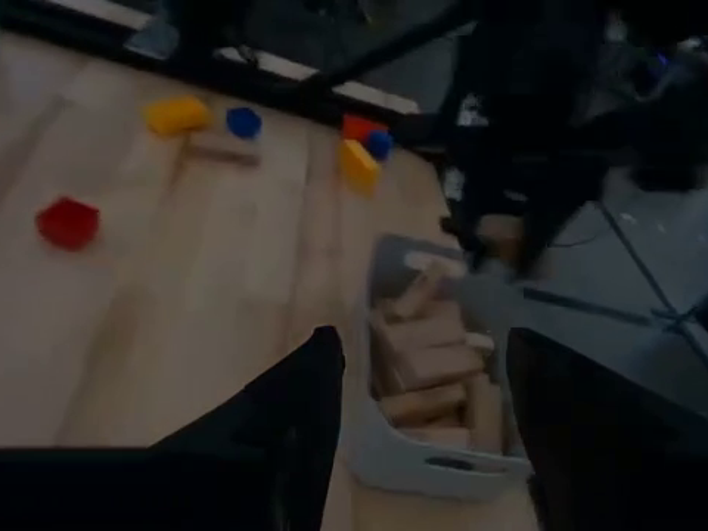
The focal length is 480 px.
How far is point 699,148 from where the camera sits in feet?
0.752

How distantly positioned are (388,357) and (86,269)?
250 millimetres

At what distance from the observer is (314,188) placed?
573 mm

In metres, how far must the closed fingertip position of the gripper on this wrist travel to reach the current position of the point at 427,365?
0.254

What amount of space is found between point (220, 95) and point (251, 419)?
66.4 cm

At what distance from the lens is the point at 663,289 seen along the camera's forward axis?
2384 mm

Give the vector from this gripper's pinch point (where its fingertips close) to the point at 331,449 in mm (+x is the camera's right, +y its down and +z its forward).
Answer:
(-22, 16, -16)

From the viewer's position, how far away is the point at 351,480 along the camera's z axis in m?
0.332

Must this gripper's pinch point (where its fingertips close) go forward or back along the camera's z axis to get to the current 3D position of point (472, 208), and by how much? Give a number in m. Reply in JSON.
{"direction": "forward", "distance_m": 0.200}

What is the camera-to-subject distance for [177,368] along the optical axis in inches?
13.95

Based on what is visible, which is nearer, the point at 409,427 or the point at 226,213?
the point at 409,427

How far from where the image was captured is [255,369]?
1.223 ft

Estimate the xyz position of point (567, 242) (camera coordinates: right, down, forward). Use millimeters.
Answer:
(1109, -119, 2410)

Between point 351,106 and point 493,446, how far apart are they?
0.538 meters

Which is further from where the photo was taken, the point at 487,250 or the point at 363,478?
the point at 363,478

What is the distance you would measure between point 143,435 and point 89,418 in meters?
0.035

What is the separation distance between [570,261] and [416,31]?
1958 millimetres

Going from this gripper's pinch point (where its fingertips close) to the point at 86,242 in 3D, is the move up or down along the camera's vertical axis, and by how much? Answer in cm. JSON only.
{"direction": "up", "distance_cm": 3.9}

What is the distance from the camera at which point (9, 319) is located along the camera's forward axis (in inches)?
13.48

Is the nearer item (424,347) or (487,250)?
(487,250)

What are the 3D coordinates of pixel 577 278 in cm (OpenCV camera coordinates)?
(106.7, 6.0, 220.8)

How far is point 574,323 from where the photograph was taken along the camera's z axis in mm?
1949

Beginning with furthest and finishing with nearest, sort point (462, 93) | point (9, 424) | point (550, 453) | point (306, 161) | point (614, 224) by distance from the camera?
point (614, 224) → point (462, 93) → point (306, 161) → point (9, 424) → point (550, 453)

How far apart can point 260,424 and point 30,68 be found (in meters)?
0.659

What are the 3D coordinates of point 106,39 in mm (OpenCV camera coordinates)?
(-318, -293, 637)

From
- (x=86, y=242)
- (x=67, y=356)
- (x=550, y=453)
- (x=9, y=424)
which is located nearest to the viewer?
(x=550, y=453)

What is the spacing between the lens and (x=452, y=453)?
28.3 cm
